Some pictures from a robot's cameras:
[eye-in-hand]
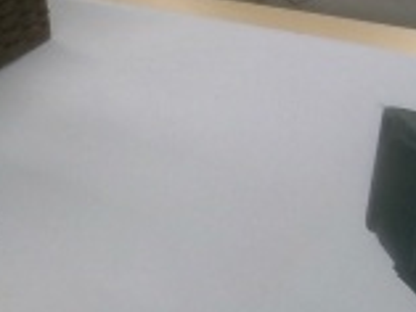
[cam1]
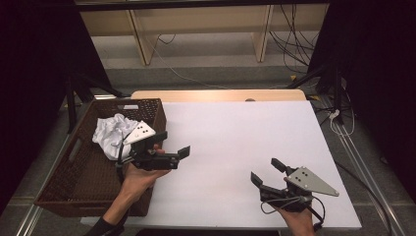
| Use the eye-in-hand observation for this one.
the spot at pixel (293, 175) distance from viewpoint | 366 millimeters |
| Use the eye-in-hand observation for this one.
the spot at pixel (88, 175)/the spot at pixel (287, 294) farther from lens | the spot at pixel (88, 175) |
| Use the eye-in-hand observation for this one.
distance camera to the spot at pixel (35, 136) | 397 millimeters |
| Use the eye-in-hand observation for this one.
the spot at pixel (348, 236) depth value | 323 millimeters |
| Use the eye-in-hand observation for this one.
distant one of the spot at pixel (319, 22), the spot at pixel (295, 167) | the spot at pixel (319, 22) |
